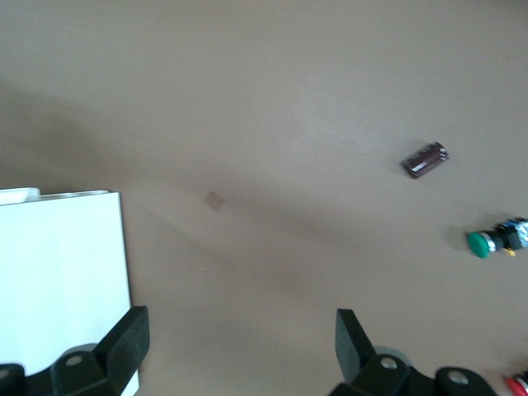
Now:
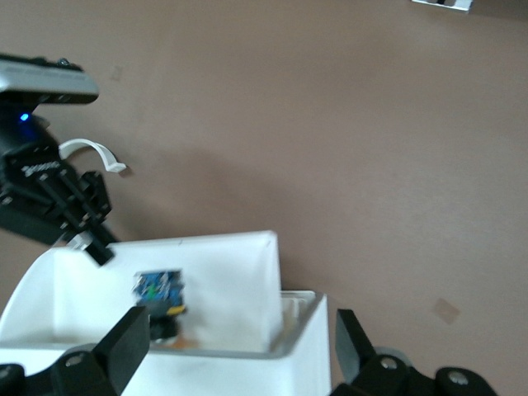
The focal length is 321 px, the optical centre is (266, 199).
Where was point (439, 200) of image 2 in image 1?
[208, 103]
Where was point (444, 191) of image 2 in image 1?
[212, 95]
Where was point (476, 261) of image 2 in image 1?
[237, 156]
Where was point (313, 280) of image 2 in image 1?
[111, 181]
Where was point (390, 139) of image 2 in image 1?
[167, 44]
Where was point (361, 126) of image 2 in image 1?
[142, 32]
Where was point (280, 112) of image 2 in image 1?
[68, 16]
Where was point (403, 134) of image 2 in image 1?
[178, 40]
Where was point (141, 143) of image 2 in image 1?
out of view
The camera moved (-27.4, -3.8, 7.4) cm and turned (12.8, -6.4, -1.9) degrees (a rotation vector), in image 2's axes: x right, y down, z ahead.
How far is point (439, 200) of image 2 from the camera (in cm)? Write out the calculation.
Match in image 1: (208, 103)
Lens distortion: small
With the camera's turn undone = (208, 103) rotated by (-12.8, 6.4, 1.9) degrees = (248, 177)
Disparity in x = 248 - 439 = -191 px
Pixels from centre = 248 - 266 = -18 px
Depth = (focal length * move right - pixels from centre * move ahead) / disparity = (321 * (-27.4) - (-18) * 7.4) / (-191) = (-8795.4 - (-133.2)) / (-191) = -8662.2 / (-191) = 45.4 cm
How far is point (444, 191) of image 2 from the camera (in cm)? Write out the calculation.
Match in image 1: (212, 95)
Lens distortion: small
With the camera's turn undone = (212, 95) rotated by (-12.8, 6.4, 1.9) degrees = (252, 170)
Disparity in x = 252 - 444 = -192 px
Pixels from centre = 252 - 266 = -14 px
Depth = (focal length * move right - pixels from centre * move ahead) / disparity = (321 * (-27.4) - (-14) * 7.4) / (-192) = (-8795.4 - (-103.6)) / (-192) = -8691.8 / (-192) = 45.3 cm
